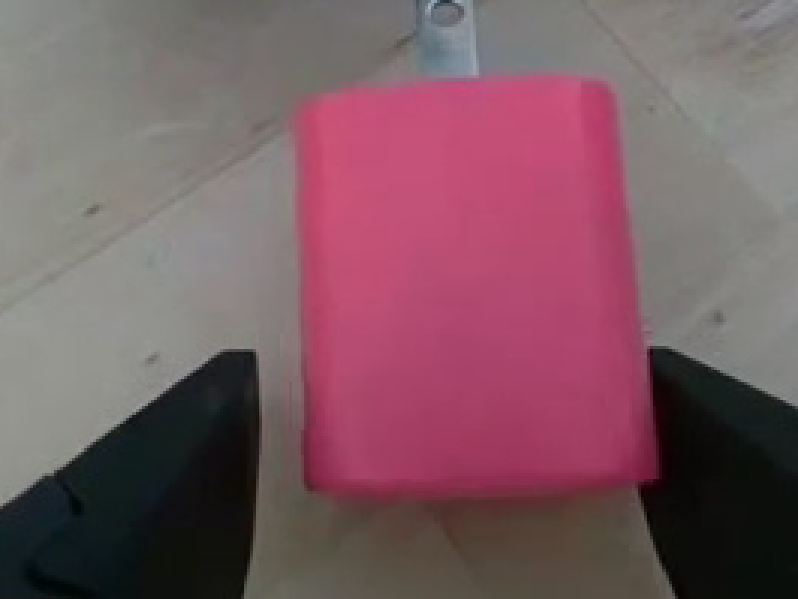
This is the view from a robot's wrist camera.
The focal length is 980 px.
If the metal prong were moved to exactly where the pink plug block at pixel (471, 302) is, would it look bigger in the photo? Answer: yes
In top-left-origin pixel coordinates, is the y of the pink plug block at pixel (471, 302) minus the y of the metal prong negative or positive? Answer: positive
